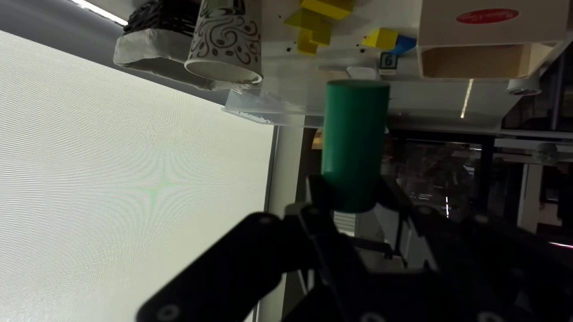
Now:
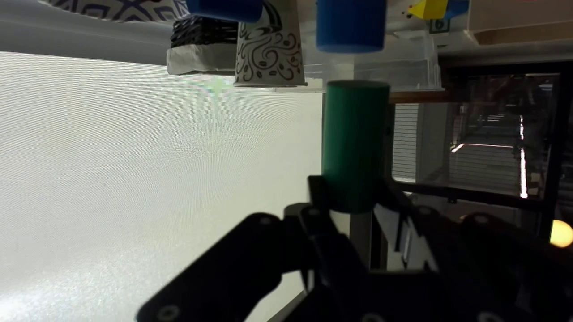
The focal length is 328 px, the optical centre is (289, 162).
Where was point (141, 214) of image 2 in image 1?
[47, 226]
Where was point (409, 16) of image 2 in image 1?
[362, 50]
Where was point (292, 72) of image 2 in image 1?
[249, 58]
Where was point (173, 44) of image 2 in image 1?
[125, 33]
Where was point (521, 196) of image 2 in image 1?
hidden
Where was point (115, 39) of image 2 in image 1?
[61, 26]
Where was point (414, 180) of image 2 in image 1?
[353, 233]
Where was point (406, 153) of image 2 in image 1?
hidden
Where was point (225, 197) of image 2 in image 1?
[156, 223]
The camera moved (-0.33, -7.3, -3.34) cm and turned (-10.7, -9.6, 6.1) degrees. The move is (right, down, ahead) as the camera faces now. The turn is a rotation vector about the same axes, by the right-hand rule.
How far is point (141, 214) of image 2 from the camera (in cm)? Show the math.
In image 1: (47, 226)
Lens distortion: small
Without the rotation = (47, 226) rotated by (10.7, 9.6, -6.1) degrees = (131, 180)
Disparity in y = 180 − 214 = -34 px
Pixels from centre = 180 − 162 = 18 px
Depth = (focal length × move down − pixels from centre × move ahead) ÷ disparity = (328 × (-7.3) − 18 × (-3.34)) ÷ (-34) = (-2394.4 − (-60.12)) ÷ (-34) = -2334.28 ÷ (-34) = 68.7 cm
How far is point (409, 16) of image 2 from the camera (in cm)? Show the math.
In image 1: (362, 50)
Lens distortion: small
Without the rotation = (362, 50) rotated by (10.7, 9.6, -6.1) degrees = (414, -44)
Disparity in y = -44 − 16 = -60 px
Pixels from centre = -44 − 162 = -206 px
Depth = (focal length × move down − pixels from centre × move ahead) ÷ disparity = (328 × (-7.3) − (-206) × (-3.34)) ÷ (-60) = (-2394.4 − 688.04) ÷ (-60) = -3082.44 ÷ (-60) = 51.4 cm
